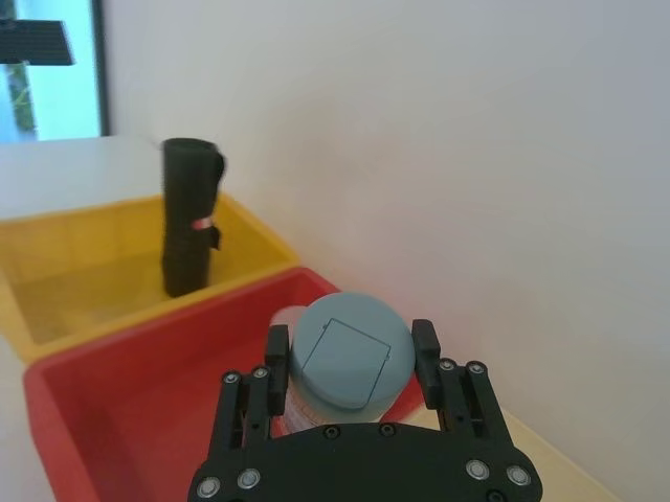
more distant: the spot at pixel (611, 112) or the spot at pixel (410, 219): spot at pixel (410, 219)
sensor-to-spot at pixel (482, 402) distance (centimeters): 14.0
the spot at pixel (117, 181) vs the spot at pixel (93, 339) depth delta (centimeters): 31.0
